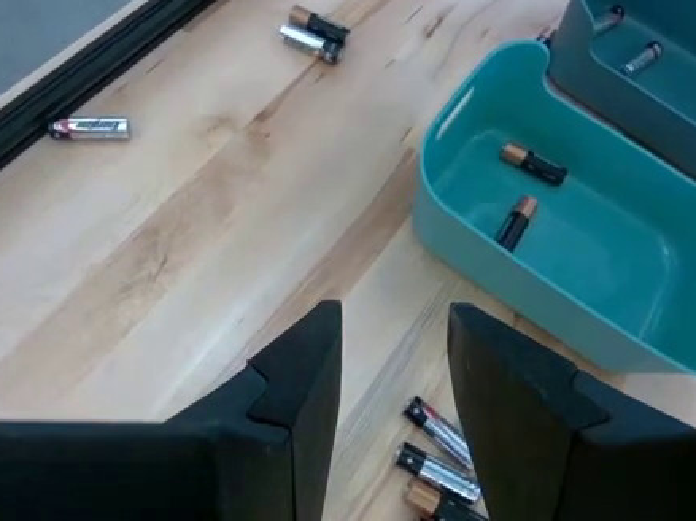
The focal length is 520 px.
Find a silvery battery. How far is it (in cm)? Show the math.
Position in the image: (72, 129)
Edges: (50, 128), (129, 128)
Span in the image = 129 - 50 = 79 px
Real span ~ 5.0 cm
Depth = focal length * real span / span in the image = 520 * 5.0 / 79 = 32.9 cm
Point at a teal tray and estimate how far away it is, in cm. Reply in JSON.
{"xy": [641, 245], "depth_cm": 36.4}
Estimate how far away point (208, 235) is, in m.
0.329
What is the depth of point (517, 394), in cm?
7.2
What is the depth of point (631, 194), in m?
0.360
